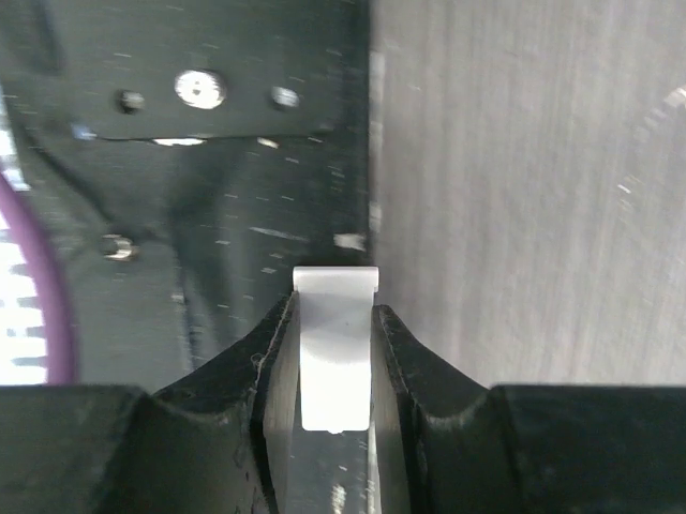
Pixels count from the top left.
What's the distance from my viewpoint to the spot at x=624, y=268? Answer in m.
0.157 m
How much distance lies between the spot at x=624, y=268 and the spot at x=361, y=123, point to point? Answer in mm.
103 mm
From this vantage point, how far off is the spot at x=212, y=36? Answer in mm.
118 mm
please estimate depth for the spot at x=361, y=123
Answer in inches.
5.3 in
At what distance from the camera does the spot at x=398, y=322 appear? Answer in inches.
4.7 in
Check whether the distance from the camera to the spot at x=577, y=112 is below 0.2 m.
yes
